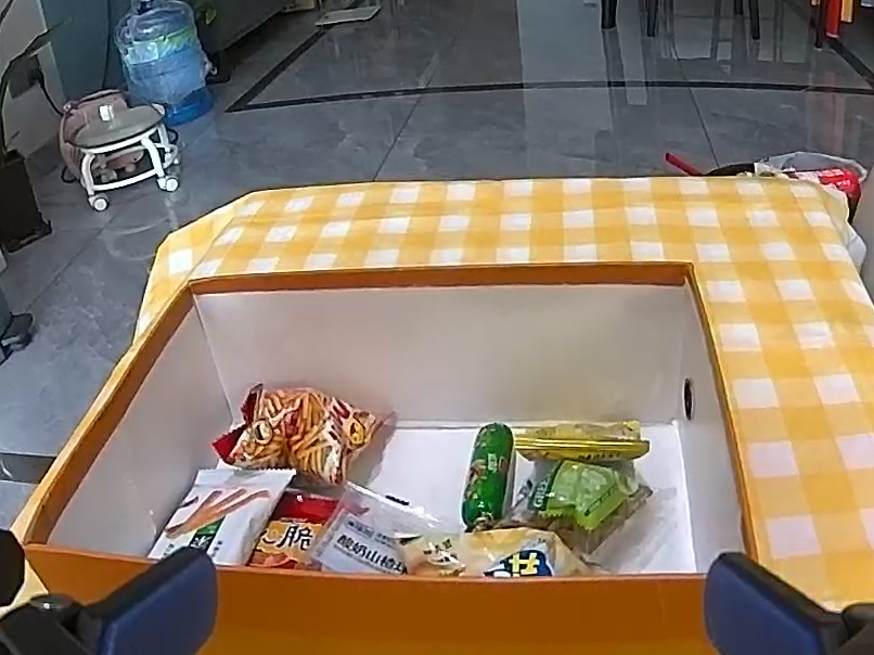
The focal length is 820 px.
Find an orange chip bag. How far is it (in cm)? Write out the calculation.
Position in the image: (309, 439)
Edge pixels: (296, 471), (312, 388)
Size in the image = sqrt((312 - 296)^2 + (471 - 388)^2) = 85 px
True size ≈ 4.8 cm
Distance from the camera = focal length * true size / size in the image = 820 * 4.8 / 85 = 46.3 cm
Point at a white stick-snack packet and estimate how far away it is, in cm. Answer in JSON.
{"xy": [217, 510], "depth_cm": 41.9}
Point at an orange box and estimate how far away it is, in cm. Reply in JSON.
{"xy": [434, 651], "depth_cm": 29.7}
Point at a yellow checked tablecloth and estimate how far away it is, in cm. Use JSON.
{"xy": [813, 331], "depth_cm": 55.4}
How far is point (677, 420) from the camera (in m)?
0.483
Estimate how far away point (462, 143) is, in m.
1.987
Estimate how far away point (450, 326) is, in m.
0.463
